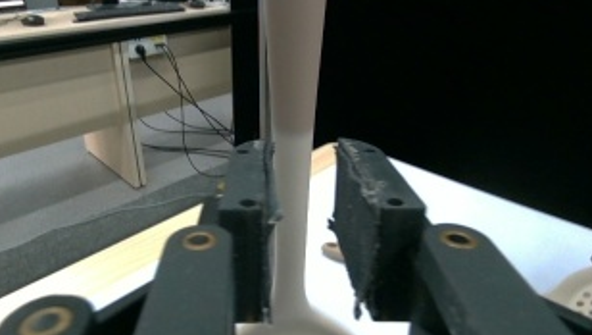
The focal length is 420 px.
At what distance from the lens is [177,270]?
63 millimetres

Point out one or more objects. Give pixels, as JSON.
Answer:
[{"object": "hanging spatula handle", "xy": [291, 58]}]

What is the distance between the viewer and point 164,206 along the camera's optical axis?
1.75m

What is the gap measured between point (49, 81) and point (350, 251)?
5.444 ft

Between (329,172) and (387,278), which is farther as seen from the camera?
(329,172)

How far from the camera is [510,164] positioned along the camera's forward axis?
1259 mm

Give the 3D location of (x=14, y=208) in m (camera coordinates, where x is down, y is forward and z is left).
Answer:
(0.179, 1.721, 1.212)

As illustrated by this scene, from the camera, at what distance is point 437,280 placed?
0.07 meters

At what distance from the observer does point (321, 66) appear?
62.57 inches

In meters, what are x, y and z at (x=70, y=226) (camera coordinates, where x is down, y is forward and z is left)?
(0.236, 1.627, 0.907)

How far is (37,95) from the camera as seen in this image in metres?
1.43

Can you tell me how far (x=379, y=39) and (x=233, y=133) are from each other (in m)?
0.75

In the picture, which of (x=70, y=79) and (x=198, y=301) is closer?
(x=198, y=301)

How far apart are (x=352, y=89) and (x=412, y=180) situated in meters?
0.92

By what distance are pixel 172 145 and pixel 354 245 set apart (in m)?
2.25

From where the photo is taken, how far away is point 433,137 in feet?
4.54

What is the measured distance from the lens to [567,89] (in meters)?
1.10

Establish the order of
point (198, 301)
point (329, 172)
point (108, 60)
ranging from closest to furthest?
1. point (198, 301)
2. point (329, 172)
3. point (108, 60)
